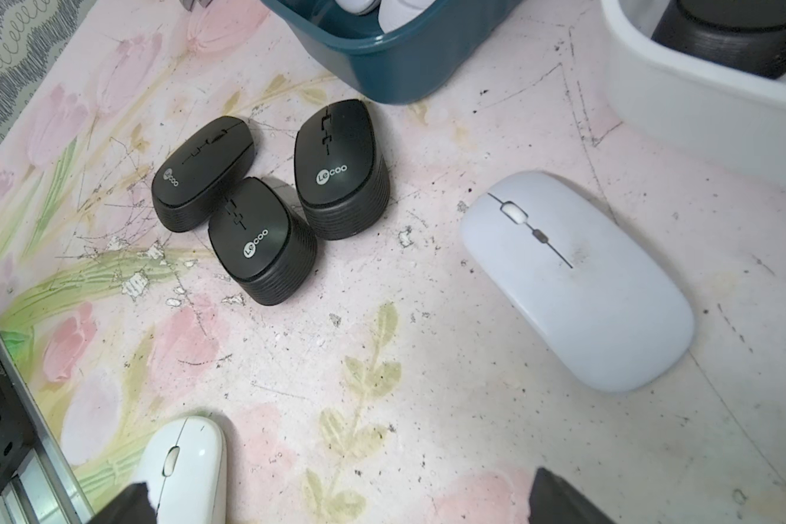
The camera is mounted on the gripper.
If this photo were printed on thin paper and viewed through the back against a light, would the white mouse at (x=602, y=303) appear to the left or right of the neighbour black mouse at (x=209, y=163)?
left
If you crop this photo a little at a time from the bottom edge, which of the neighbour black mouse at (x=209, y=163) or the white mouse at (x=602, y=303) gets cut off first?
the white mouse
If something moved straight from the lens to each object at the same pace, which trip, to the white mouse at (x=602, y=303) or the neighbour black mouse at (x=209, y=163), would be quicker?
the white mouse
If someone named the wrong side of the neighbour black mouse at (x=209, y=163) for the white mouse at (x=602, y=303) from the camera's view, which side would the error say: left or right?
left
